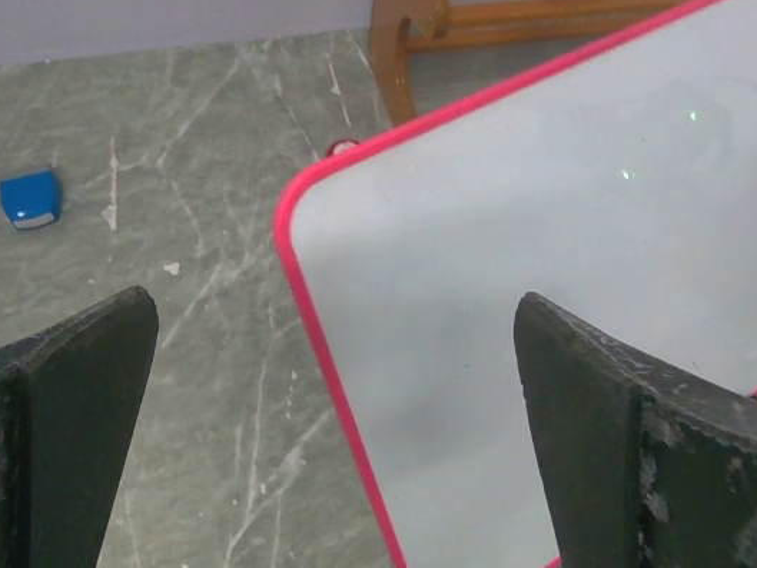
### Say whether the whiteboard @ (627, 185) is less than 11cm from the pincer tips.
a. No b. Yes
a. No

